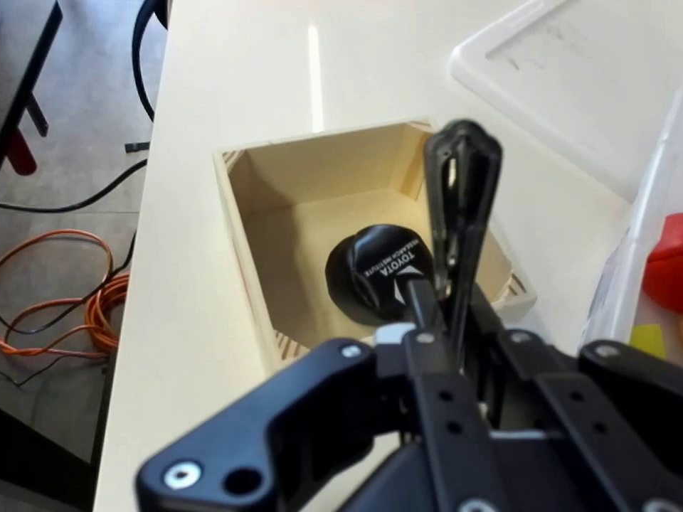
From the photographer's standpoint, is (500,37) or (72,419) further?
(72,419)

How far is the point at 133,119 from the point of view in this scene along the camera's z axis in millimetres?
1542

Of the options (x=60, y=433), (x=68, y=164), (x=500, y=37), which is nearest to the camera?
(x=500, y=37)

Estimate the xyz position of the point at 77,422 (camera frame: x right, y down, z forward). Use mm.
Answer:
(-542, 343, 1075)

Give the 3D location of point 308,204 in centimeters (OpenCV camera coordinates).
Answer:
(-2.2, -3.4, 34.1)

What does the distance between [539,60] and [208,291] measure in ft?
1.12

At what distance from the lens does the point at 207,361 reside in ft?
0.93

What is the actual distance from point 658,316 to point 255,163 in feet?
0.85

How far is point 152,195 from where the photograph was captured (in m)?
0.34

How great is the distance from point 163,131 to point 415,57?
0.22 m

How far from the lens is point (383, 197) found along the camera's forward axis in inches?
13.83

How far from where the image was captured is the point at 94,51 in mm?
1680

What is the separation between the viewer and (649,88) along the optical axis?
44.4 centimetres

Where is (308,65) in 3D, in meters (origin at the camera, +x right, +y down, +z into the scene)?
(-0.027, -0.154, 0.422)

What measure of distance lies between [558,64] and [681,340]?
10.01 inches

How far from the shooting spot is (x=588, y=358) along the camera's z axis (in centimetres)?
11.8

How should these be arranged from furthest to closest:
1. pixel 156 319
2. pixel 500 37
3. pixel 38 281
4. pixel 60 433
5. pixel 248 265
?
pixel 38 281, pixel 60 433, pixel 500 37, pixel 156 319, pixel 248 265

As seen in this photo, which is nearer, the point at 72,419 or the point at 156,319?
the point at 156,319

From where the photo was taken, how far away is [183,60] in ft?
1.35

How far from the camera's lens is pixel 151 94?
156.1 centimetres

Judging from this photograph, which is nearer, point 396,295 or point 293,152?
point 396,295

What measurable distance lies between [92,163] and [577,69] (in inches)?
52.38

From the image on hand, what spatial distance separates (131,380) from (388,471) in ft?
0.73
